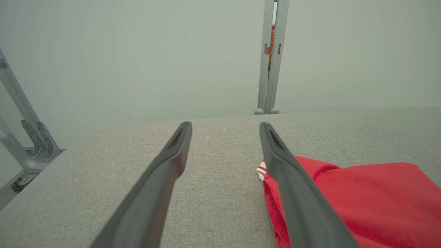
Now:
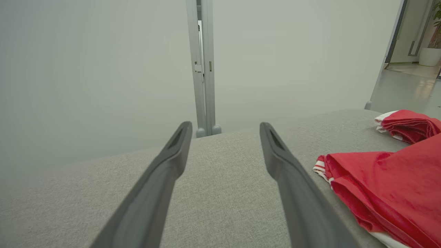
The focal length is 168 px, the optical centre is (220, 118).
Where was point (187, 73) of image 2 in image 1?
[255, 55]
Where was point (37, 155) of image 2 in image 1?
[128, 115]
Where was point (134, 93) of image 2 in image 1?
[207, 70]
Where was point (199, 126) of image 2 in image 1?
[258, 107]
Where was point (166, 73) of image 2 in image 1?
[237, 53]
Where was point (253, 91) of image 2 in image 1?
[318, 77]
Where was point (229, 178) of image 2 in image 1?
[304, 147]
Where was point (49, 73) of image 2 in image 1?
[145, 48]
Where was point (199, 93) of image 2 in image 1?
[263, 75]
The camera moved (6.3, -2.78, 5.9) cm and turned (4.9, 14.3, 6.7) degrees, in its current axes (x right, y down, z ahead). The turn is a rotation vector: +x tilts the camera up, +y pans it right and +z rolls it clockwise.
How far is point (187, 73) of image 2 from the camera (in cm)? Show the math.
Same point in image 1: (255, 55)
Lens distortion: small
Without the rotation = (255, 55) rotated by (-4.9, -14.3, -6.7) degrees = (206, 71)
Shift in x = 206 − 187 = 19 px
Pixels from centre = 206 − 220 = -14 px
Depth = (focal length × move right − pixels from centre × move ahead) ÷ shift = (168 × 6.3 − (-14) × 5.9) ÷ 19 = (1058.4 − (-82.6)) ÷ 19 = 1141 ÷ 19 = 60.1 cm
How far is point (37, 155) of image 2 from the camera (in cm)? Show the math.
Same point in image 1: (128, 115)
Lens distortion: too large to triangulate
Estimated depth ≈ 53.7 cm
